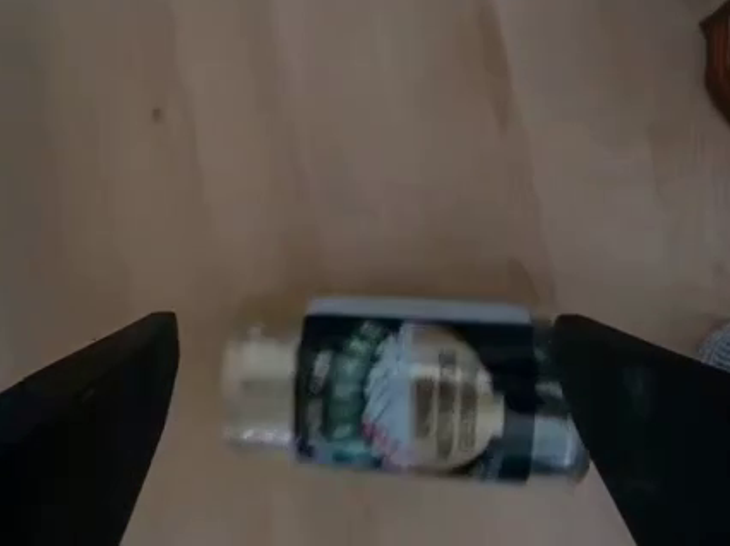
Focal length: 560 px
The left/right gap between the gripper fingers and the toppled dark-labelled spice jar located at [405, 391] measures 0.015 metres right.
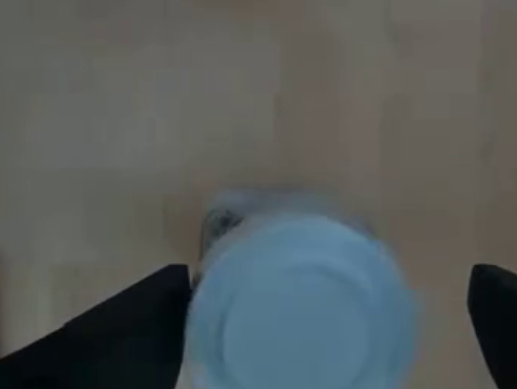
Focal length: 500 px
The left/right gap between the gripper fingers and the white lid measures 0.007 metres left.
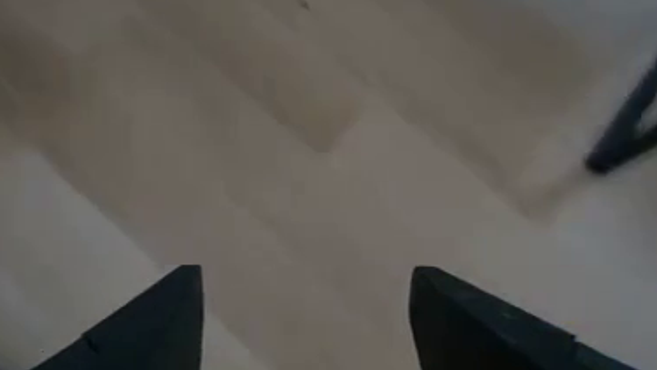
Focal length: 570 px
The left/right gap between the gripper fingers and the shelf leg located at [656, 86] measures 0.200 metres right.
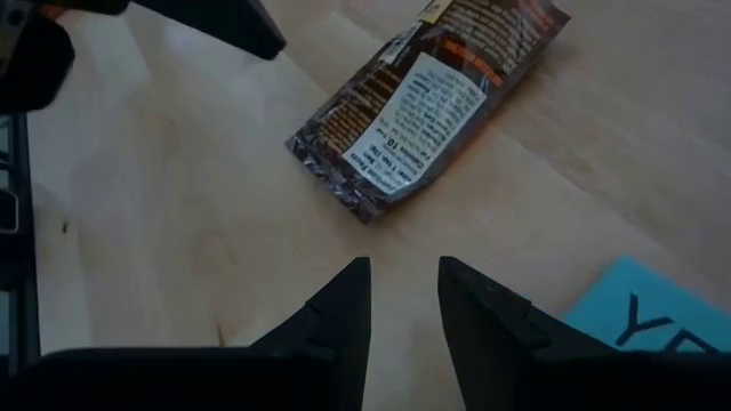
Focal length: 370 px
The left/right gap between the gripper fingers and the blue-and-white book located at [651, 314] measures 0.072 metres right.
